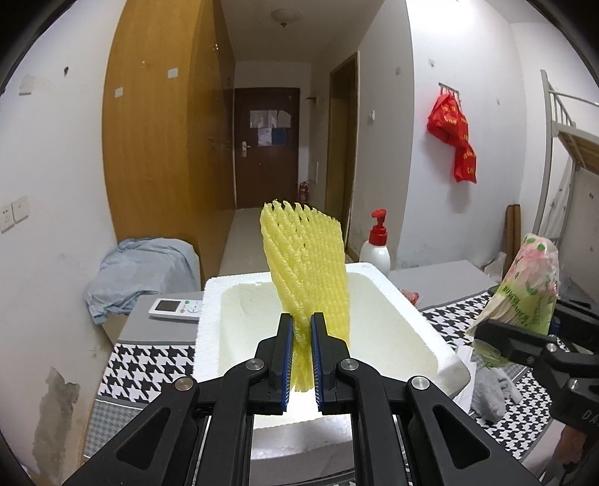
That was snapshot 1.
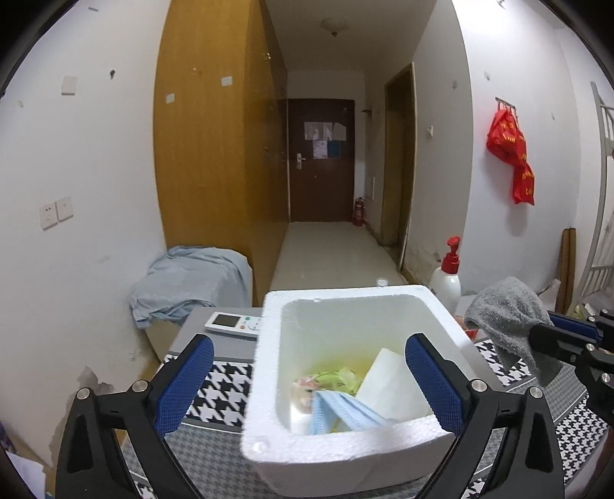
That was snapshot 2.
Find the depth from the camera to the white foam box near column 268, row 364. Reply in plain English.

The distance from the camera to the white foam box near column 268, row 364 is 15.5cm.

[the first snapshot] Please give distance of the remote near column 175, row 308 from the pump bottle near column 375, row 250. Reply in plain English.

The segment joining the remote near column 175, row 308 and the pump bottle near column 375, row 250 has a length of 36.5cm.

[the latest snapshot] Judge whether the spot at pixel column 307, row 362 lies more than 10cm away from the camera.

Yes

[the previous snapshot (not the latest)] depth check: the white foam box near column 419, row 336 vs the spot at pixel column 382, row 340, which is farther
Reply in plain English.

Between the white foam box near column 419, row 336 and the spot at pixel column 382, row 340, the one lying at greater depth is the spot at pixel column 382, row 340.

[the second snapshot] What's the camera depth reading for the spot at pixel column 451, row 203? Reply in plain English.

In camera coordinates, the spot at pixel column 451, row 203 has a depth of 128.9cm.

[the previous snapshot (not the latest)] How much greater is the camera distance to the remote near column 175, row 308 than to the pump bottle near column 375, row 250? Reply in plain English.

Measured from the camera, the remote near column 175, row 308 sits behind the pump bottle near column 375, row 250 by 5.3cm.

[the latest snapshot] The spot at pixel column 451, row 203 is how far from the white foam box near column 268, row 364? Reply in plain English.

The distance from the white foam box near column 268, row 364 to the spot at pixel column 451, row 203 is 155.6cm.

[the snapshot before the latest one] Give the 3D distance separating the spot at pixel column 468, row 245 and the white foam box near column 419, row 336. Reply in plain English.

Measured in 3D, the distance from the spot at pixel column 468, row 245 to the white foam box near column 419, row 336 is 194.9cm.

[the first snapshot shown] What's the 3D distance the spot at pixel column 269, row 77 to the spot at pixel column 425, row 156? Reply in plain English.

Measured in 3D, the distance from the spot at pixel column 269, row 77 to the spot at pixel column 425, row 156 is 304.6cm.

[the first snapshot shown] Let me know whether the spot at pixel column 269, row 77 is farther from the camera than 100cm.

Yes

